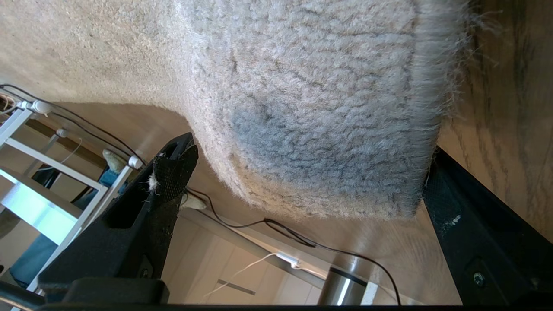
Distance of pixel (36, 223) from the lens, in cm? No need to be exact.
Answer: 139 centimetres from the camera.
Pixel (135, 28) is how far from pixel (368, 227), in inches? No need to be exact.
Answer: Best guess: 17 inches.
